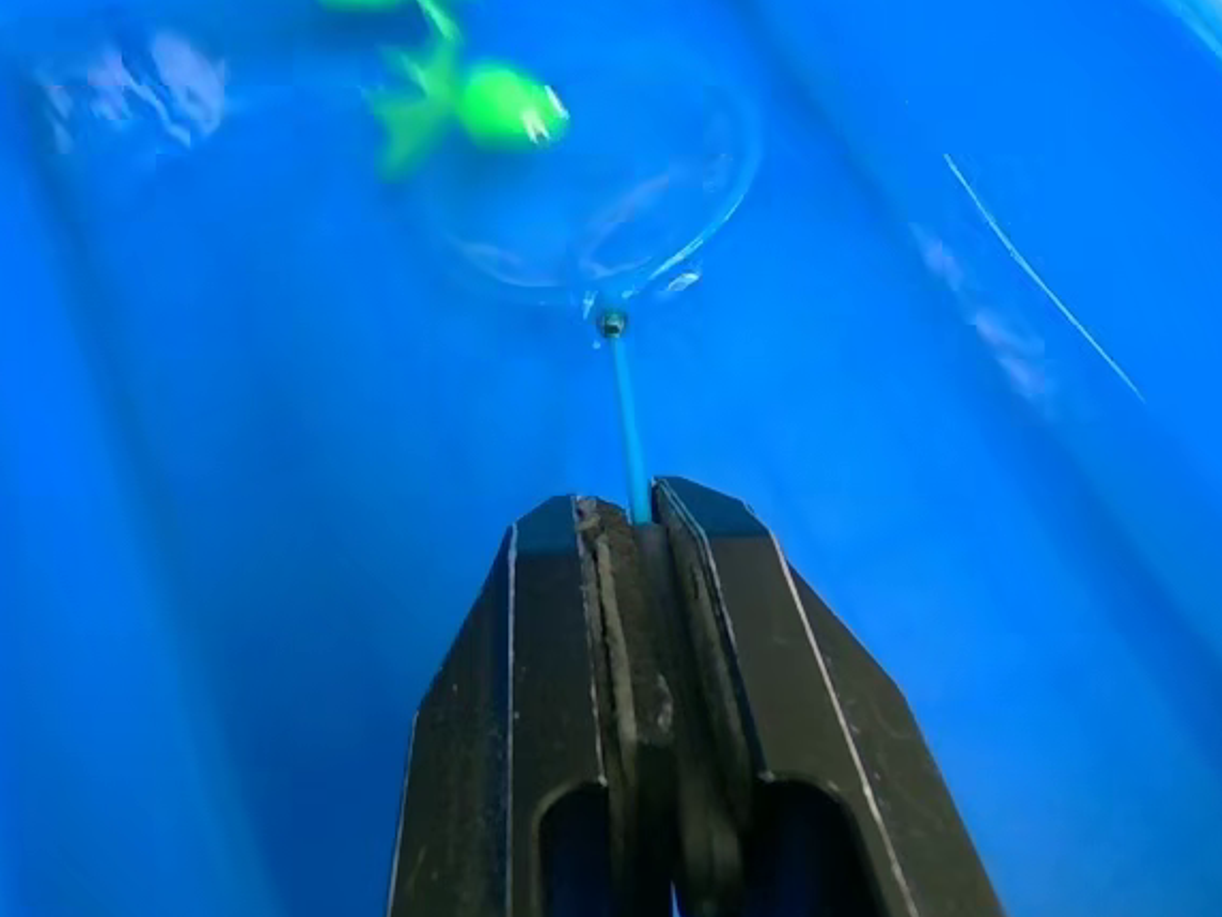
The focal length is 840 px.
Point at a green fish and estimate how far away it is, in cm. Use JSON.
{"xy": [492, 105], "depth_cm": 16.4}
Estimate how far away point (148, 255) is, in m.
0.161
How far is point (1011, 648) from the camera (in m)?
0.142
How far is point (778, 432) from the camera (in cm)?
15.6
